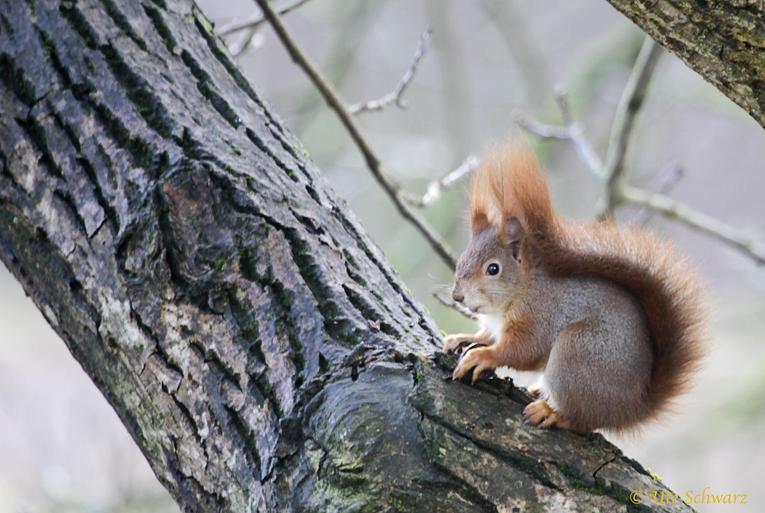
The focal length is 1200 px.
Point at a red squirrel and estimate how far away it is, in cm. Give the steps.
Position in the image: (574, 305)
Opposite edges: (470, 190), (670, 404)
Size in the image = √((670 - 470)² + (404 - 190)²) = 293 px
Real size ≈ 18.5 cm
Depth = focal length × real size / size in the image = 1200 × 18.5 / 293 = 75.8 cm
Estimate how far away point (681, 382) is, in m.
0.751
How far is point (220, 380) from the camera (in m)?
0.630
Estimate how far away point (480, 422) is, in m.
0.629
